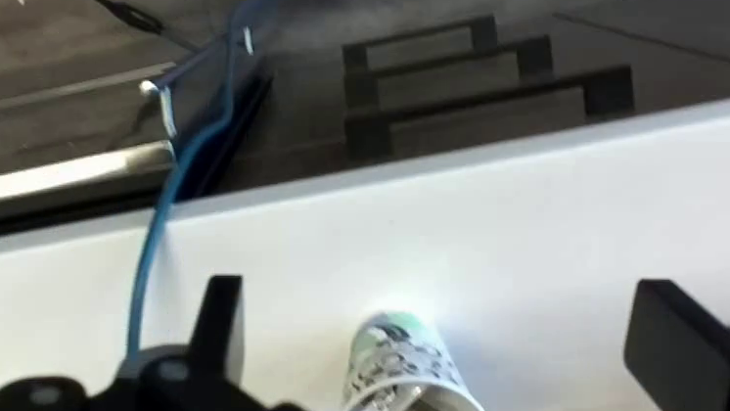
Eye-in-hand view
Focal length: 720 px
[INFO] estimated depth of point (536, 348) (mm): 508
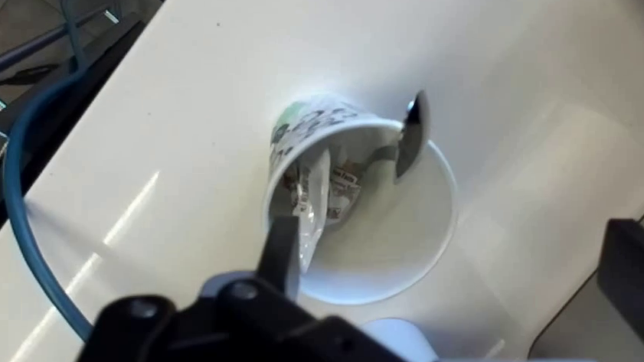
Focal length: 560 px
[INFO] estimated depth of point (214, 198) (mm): 354
